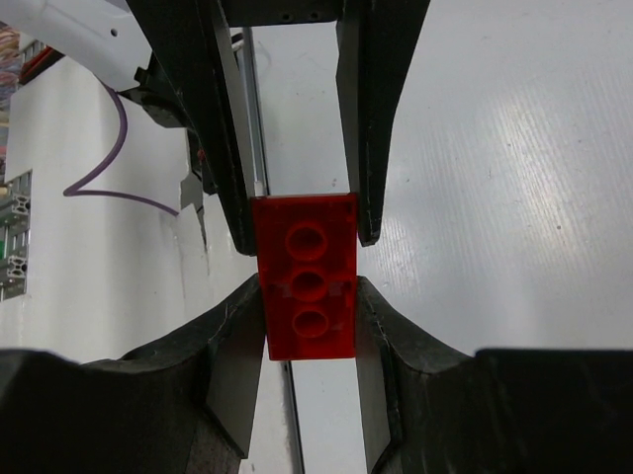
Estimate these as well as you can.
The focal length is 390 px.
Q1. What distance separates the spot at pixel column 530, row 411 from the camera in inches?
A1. around 1.2in

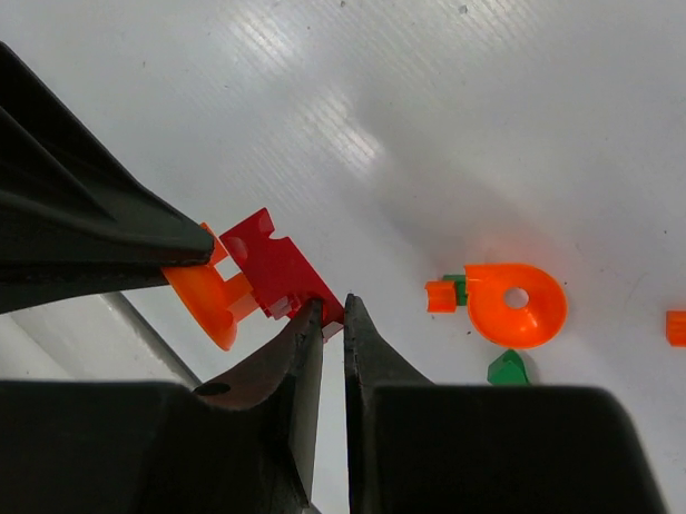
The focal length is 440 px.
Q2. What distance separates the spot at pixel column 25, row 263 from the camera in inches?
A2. around 3.6in

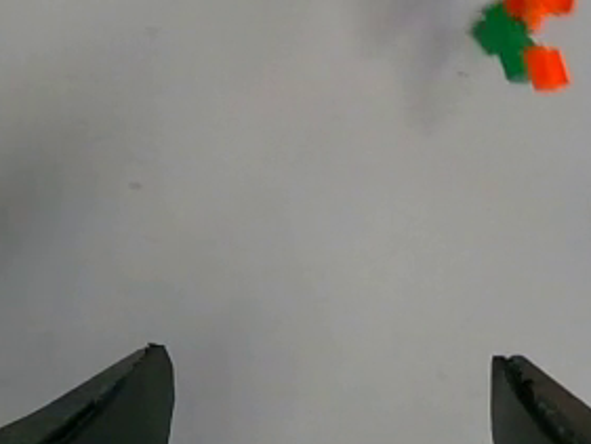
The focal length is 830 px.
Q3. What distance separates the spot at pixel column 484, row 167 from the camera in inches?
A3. around 17.4in

